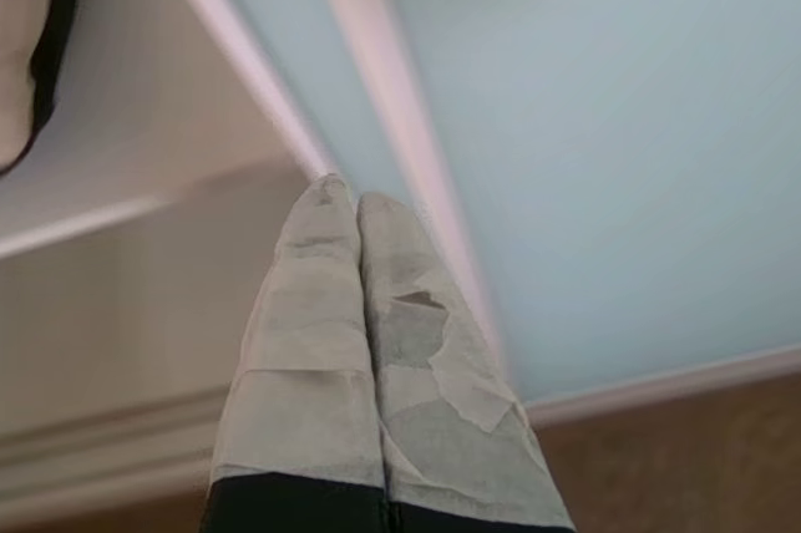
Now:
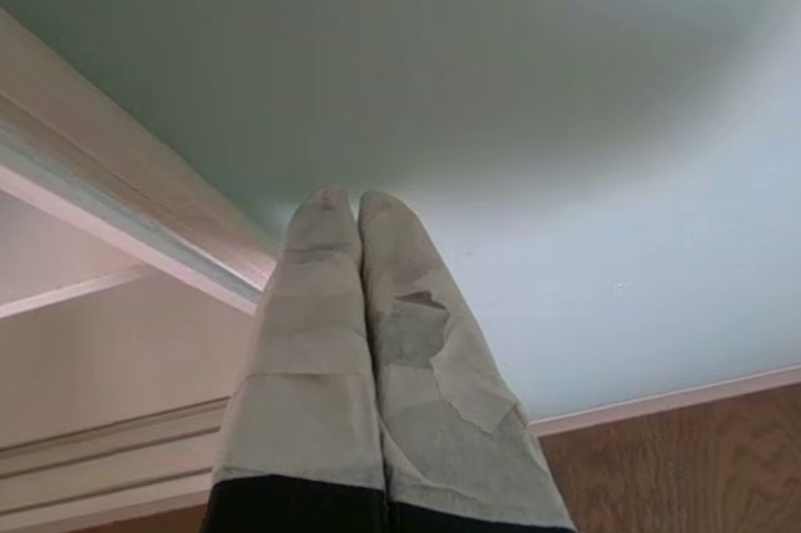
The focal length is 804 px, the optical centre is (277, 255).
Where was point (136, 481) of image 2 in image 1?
[175, 456]
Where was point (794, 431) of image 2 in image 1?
out of view
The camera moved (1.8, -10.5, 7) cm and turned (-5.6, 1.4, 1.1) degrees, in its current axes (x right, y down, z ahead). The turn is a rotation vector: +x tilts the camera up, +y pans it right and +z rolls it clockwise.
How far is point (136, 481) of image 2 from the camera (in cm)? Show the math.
Match in image 1: (175, 456)
Lens distortion: small
With the camera's turn undone = (175, 456) rotated by (5.6, -1.4, -1.1) degrees = (160, 377)
Disparity in y = 377 - 481 = -104 px
Pixels from centre = 377 - 255 = 122 px
Depth = (focal length * move down - pixels from centre * move ahead) / disparity = (804 * (-10.5) - 122 * 7) / (-104) = (-8442 - 854) / (-104) = -9296 / (-104) = 89.4 cm
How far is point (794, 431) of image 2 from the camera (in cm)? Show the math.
Match in image 1: out of view, so can't triangulate
Estimated depth: about 82.8 cm
